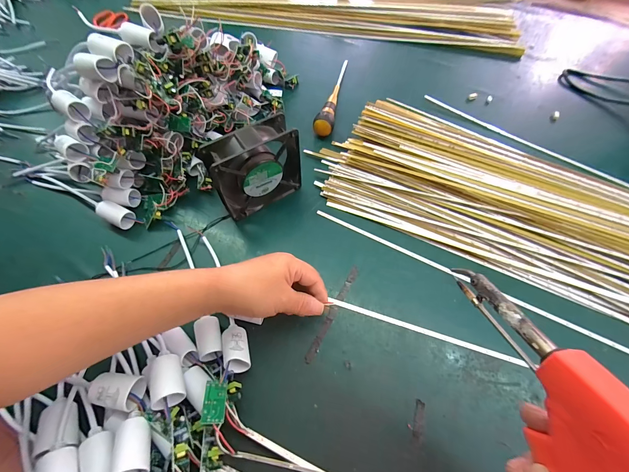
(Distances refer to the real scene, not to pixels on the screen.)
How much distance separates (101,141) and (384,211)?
416 mm

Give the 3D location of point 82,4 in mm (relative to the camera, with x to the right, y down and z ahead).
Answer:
(-673, -670, 816)

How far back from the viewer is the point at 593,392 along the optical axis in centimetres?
15.5

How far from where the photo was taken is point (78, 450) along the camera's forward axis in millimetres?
250

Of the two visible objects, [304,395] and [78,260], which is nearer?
[304,395]

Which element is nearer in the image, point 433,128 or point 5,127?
point 433,128

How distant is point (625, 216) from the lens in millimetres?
377

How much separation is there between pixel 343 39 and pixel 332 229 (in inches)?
21.26

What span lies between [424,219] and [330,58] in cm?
48.6

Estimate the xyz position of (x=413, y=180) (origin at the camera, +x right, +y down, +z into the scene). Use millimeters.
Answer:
(151, -85, 428)

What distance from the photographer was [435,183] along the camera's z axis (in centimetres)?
41.9

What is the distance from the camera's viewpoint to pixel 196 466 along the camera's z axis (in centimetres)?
26.1

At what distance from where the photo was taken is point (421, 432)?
0.977ft

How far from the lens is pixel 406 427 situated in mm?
300

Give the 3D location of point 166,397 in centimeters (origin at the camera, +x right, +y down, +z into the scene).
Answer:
(-13.9, 15.2, 26.5)

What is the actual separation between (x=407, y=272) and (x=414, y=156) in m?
0.18

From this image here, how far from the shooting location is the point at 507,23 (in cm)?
69.2

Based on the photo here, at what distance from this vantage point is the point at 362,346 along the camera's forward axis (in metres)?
0.34

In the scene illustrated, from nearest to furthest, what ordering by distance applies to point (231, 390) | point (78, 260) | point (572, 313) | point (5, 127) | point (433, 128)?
1. point (231, 390)
2. point (572, 313)
3. point (78, 260)
4. point (433, 128)
5. point (5, 127)

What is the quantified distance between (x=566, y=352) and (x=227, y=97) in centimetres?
53.2

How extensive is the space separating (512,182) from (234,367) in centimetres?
44.4

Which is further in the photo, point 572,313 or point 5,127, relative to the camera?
point 5,127

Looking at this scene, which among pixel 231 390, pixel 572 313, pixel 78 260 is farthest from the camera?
pixel 78 260
